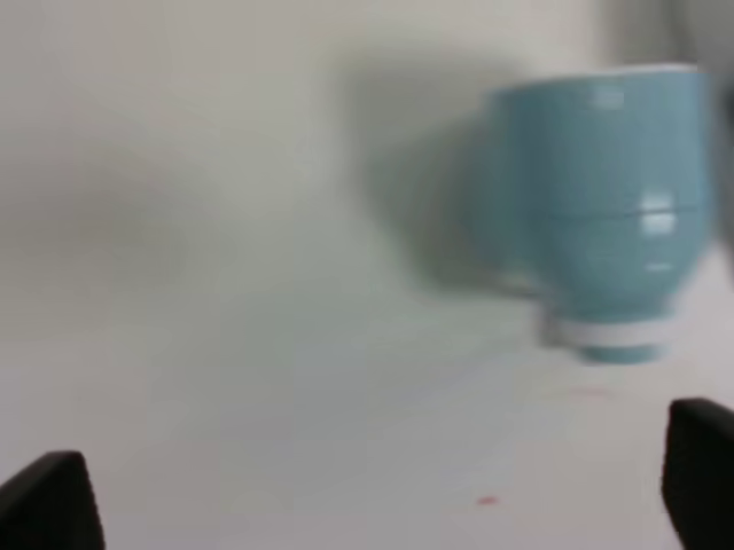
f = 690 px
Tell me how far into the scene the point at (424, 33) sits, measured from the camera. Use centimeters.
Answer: 23.9 cm.
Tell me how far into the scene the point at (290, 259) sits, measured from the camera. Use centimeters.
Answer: 25.2 cm.
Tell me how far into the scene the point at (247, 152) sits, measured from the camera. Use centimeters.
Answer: 24.3 cm.
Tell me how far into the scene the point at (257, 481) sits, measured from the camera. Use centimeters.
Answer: 26.8 cm.
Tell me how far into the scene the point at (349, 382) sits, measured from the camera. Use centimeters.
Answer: 26.3 cm.
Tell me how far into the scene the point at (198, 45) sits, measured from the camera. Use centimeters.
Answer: 23.5 cm.
